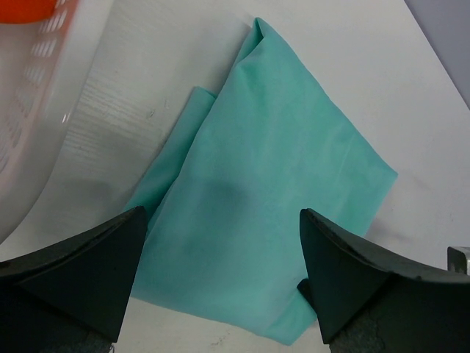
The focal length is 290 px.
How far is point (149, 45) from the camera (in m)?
0.187
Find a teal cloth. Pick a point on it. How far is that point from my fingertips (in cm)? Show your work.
Where the fingertips would meet: at (223, 213), depth ≈ 14.9 cm
Teal cloth: at (260, 152), depth ≈ 22.3 cm
Ahead = object depth - fingertip depth = 22.3 - 14.9 = 7.4 cm
Right of the fingertips ≈ 2.6 cm
Down from the fingertips ≈ -3.8 cm
Total distance = sqrt(ahead^2 + right^2 + down^2) = sqrt(7.4^2 + 2.6^2 + (-3.8)^2) = 8.7 cm
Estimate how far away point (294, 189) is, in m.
0.257
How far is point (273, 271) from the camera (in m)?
0.257
